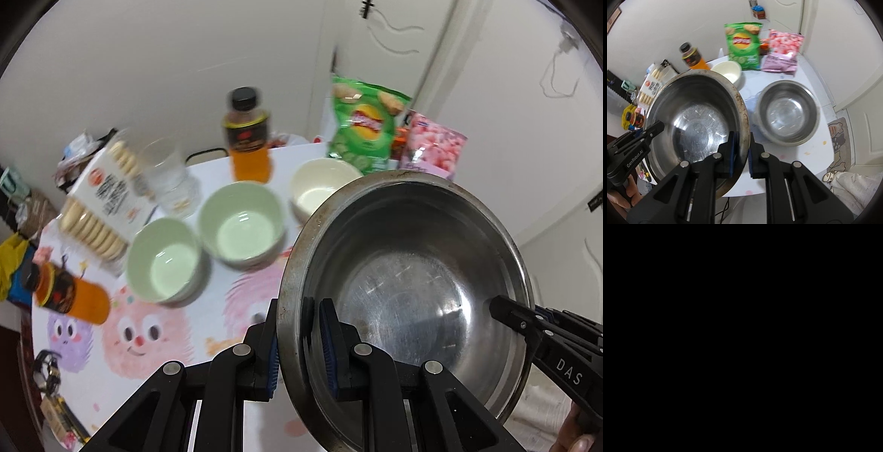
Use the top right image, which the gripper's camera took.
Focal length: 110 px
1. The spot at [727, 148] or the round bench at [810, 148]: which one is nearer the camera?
The nearer to the camera, of the spot at [727, 148] and the round bench at [810, 148], is the spot at [727, 148].
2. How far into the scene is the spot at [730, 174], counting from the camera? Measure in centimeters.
Measured from the camera, the spot at [730, 174] is 6.6 cm away.
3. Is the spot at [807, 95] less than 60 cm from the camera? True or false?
true
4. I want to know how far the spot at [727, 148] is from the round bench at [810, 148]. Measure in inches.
The spot at [727, 148] and the round bench at [810, 148] sit about 11.3 in from each other.
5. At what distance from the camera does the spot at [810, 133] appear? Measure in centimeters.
The camera sees the spot at [810, 133] at a depth of 22.1 cm.
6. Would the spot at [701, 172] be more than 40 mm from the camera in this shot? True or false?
true
